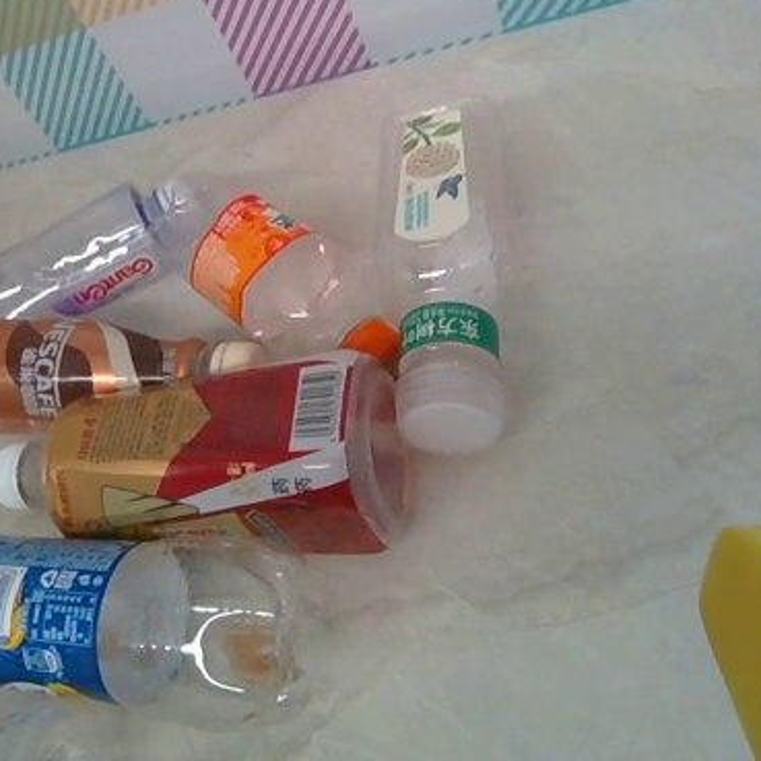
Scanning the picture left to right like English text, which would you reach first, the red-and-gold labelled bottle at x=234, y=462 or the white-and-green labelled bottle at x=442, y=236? the red-and-gold labelled bottle
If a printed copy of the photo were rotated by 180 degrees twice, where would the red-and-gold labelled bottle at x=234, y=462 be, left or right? left
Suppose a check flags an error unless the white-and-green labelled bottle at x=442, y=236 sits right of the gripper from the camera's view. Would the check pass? yes
